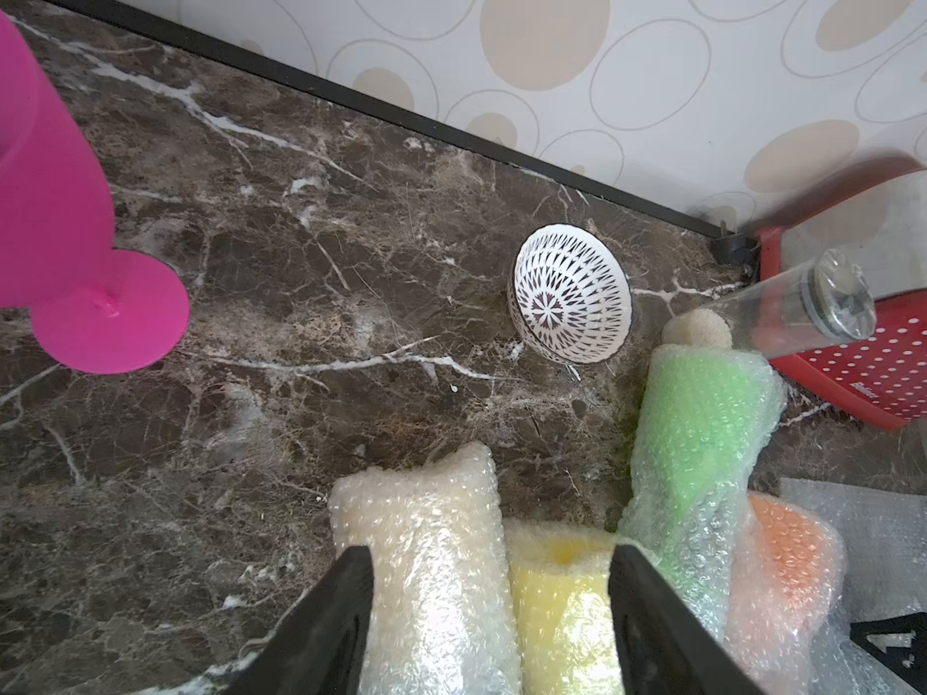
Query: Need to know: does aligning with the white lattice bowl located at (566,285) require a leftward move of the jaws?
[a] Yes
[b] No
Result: [b] No
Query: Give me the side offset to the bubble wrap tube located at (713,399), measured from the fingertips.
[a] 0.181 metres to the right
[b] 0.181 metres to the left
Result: [a] 0.181 metres to the right
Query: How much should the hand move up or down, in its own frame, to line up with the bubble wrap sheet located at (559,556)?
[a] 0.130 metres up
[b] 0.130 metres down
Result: [b] 0.130 metres down
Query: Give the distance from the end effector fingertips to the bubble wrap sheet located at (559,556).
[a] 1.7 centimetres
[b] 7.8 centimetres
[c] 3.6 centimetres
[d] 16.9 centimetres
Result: [d] 16.9 centimetres
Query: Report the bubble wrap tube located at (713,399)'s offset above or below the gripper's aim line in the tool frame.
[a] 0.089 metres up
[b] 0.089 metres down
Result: [b] 0.089 metres down
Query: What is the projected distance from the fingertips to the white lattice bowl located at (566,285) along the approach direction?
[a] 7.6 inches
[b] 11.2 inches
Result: [b] 11.2 inches
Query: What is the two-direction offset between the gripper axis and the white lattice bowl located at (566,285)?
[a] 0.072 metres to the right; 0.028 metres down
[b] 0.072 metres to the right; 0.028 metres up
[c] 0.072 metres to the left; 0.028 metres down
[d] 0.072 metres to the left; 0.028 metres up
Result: [a] 0.072 metres to the right; 0.028 metres down
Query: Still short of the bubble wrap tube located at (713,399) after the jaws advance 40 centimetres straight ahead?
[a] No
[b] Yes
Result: [a] No
